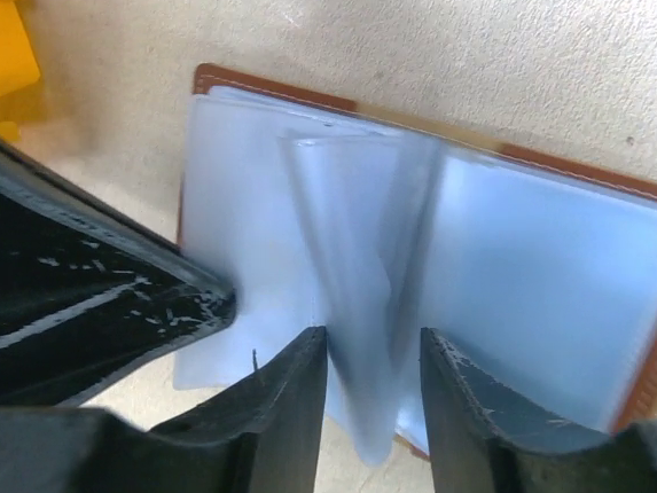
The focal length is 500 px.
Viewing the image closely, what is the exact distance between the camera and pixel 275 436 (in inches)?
2.87

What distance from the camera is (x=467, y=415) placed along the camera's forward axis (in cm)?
7.7

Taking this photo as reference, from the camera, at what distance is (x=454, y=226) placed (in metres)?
0.140

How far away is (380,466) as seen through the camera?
17.7cm

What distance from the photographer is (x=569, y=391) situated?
0.442 ft

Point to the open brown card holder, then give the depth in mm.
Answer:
[561,283], 130 mm

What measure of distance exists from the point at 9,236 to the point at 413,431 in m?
0.125

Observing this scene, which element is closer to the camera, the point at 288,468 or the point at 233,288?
the point at 288,468

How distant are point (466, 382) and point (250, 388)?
0.041 meters

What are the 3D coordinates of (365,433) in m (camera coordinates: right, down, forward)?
(0.012, 0.060, 0.158)

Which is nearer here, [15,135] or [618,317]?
[618,317]

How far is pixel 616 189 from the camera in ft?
0.391

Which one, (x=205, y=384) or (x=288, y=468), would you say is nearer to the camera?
(x=288, y=468)

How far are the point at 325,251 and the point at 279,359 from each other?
39 mm

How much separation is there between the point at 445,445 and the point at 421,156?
0.259 ft

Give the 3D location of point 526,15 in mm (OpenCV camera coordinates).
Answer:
(49, -58, 120)

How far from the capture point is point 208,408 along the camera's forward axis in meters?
0.085

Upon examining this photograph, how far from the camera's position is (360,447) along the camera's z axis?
16.2 cm
